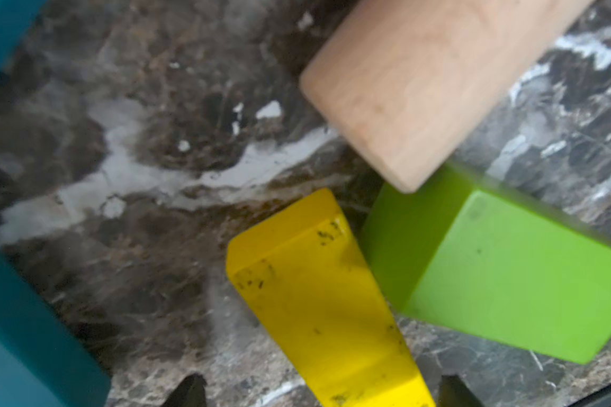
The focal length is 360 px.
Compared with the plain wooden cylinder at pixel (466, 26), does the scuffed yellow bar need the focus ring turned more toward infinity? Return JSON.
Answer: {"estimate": "yes"}
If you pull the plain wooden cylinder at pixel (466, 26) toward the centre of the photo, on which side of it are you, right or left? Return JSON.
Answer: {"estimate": "left"}
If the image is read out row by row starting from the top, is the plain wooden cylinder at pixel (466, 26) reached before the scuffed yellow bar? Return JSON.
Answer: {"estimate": "yes"}
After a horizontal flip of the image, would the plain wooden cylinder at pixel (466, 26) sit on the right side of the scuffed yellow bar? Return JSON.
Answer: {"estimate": "no"}
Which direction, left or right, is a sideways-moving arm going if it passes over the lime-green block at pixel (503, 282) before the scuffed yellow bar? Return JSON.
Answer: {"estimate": "left"}
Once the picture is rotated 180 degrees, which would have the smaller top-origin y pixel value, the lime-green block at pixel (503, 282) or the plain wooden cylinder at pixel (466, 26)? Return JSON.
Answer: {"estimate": "the lime-green block"}
